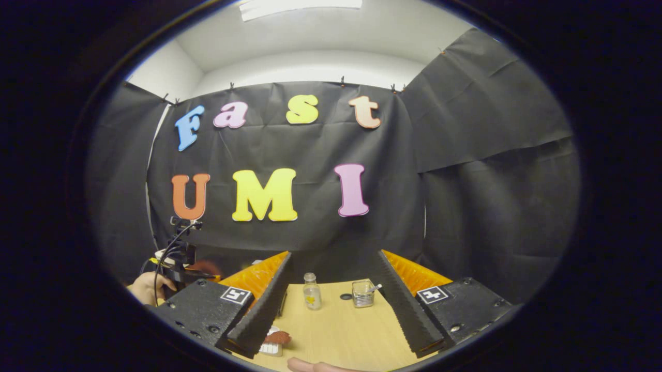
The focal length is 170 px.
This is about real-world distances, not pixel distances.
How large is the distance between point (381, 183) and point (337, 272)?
23.45 inches

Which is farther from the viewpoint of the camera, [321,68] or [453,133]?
[321,68]

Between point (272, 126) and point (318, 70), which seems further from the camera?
point (318, 70)

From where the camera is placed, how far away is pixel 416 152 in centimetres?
89.3

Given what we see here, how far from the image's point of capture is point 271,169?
831 millimetres

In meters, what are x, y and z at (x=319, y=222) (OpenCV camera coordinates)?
(-0.059, 0.184, 0.807)

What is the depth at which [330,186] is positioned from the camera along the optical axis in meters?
0.844

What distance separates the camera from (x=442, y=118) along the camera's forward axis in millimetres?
646

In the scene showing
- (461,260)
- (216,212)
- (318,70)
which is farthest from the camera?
(318,70)

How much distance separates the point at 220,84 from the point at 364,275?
1.839 meters

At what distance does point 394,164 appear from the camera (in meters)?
0.899

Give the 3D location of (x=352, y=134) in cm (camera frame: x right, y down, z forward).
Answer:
(12.2, -36.3, 90.5)

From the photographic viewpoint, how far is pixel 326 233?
80.1 cm

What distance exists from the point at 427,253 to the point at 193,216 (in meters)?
1.346

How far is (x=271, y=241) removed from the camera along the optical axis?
2.506ft

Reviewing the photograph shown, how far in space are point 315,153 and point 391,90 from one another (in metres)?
0.884

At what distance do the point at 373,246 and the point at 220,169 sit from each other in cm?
97.4

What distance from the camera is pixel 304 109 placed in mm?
909

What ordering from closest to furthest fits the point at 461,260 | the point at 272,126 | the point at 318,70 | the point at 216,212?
the point at 461,260, the point at 216,212, the point at 272,126, the point at 318,70

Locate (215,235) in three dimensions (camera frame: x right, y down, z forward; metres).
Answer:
(-0.626, 0.279, 0.704)

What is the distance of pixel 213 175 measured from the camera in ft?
2.476

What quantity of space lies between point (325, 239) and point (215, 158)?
803 mm

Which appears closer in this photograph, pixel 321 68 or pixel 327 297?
pixel 327 297
